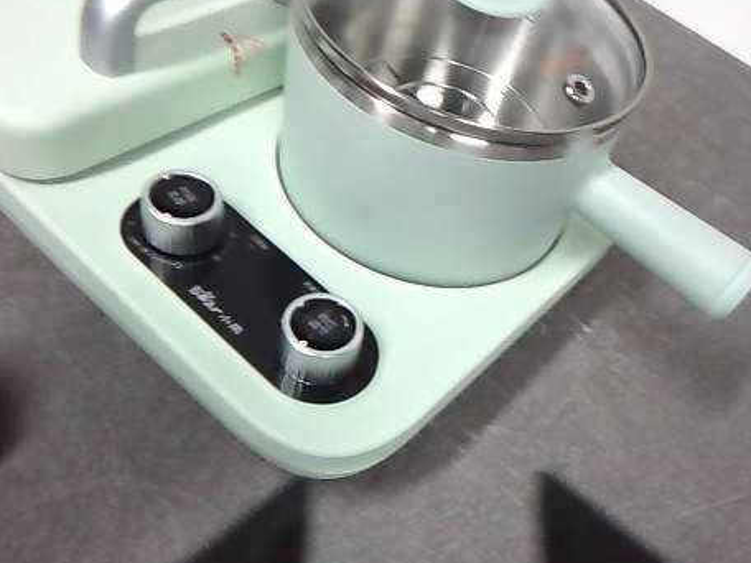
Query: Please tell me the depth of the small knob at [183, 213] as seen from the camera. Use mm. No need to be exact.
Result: 308 millimeters
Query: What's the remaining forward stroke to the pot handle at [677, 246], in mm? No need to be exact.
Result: 195 millimeters
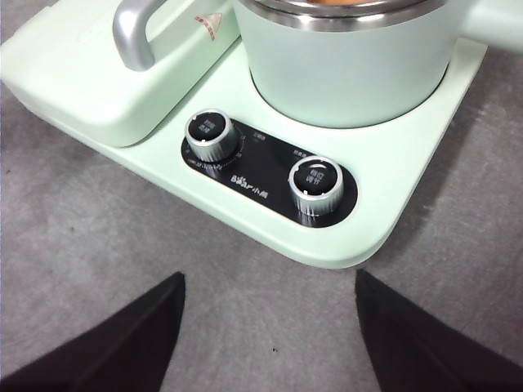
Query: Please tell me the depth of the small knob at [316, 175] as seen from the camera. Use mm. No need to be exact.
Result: 223 millimeters
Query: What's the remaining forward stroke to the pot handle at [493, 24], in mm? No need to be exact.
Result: 128 millimeters
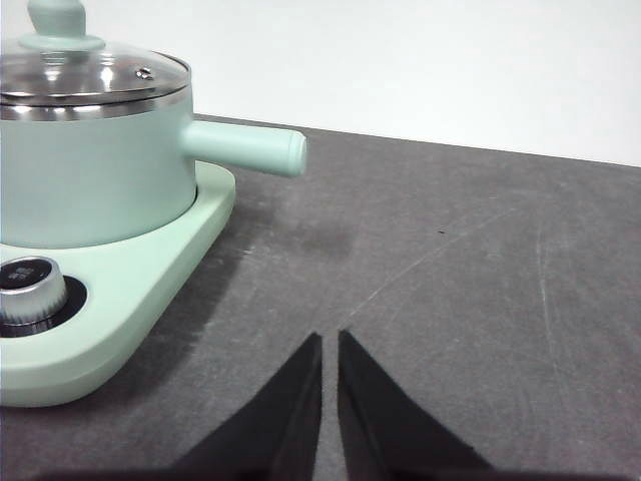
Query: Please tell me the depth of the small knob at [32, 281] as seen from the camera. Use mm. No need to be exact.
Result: 221 millimeters
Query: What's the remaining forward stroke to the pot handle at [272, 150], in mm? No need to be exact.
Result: 192 millimeters
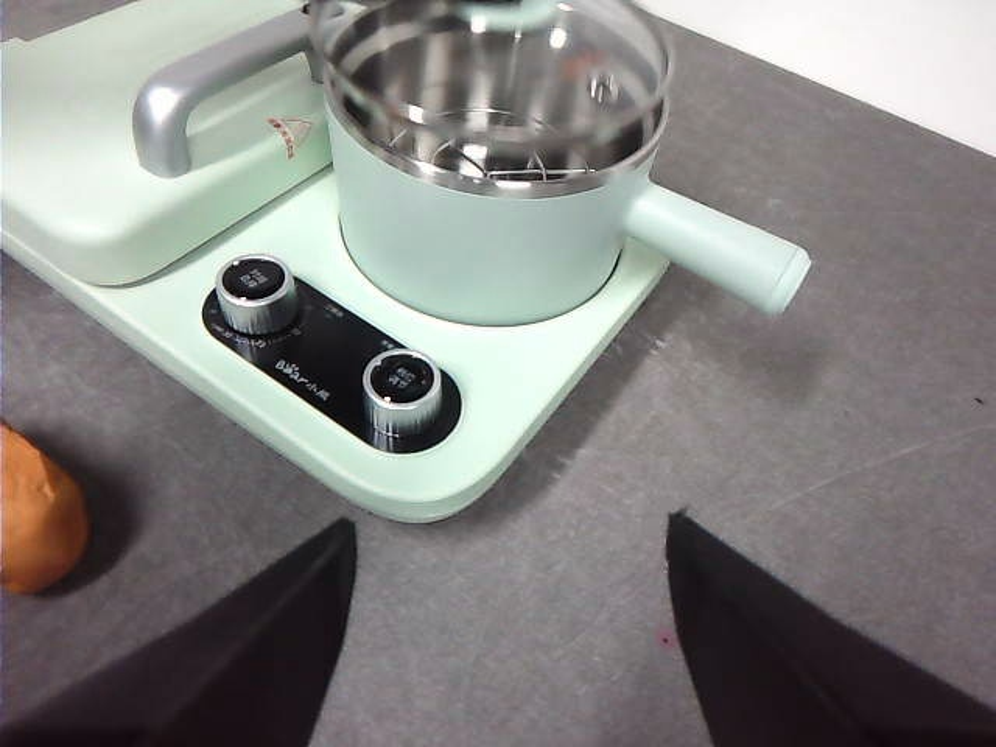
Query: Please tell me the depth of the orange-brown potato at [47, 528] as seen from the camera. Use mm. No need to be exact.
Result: 278 millimeters
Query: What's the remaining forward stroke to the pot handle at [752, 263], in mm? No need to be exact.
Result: 192 millimeters
